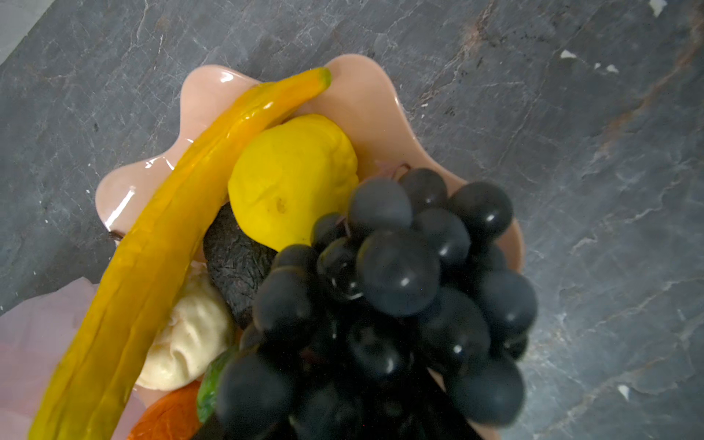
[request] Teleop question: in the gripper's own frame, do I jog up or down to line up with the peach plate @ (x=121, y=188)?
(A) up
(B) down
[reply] A
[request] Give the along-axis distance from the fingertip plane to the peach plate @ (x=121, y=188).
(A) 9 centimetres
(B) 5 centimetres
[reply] A
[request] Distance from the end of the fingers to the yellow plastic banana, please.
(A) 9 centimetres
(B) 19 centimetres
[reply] A
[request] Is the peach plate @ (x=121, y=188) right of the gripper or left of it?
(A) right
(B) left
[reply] B
